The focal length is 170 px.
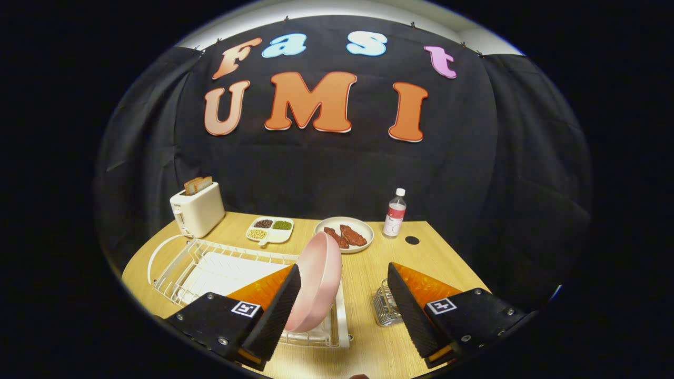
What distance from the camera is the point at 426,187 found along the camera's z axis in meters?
0.69

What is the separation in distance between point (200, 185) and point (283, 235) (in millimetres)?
358

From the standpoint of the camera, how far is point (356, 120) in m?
0.60

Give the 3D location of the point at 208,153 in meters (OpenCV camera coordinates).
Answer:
(-0.643, -0.241, 0.634)

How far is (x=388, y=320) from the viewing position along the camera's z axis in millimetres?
208

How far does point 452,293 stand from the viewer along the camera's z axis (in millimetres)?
74

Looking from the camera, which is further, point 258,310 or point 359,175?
point 359,175

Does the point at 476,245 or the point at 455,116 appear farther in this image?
the point at 476,245

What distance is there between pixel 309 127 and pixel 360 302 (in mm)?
658

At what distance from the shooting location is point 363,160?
65.6 cm

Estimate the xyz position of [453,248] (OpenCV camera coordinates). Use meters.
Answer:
(0.616, 0.327, 0.755)

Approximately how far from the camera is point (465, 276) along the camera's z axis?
0.34m

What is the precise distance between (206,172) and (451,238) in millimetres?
1320

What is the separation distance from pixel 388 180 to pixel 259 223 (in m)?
0.54

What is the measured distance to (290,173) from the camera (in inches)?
26.60

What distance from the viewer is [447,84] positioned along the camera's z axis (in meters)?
0.51

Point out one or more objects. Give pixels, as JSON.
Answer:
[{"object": "wire basket", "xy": [384, 305]}, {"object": "white wire dish rack", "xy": [210, 263]}, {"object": "pink plate", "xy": [316, 284]}]

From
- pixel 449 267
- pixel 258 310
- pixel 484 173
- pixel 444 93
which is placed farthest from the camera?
pixel 484 173
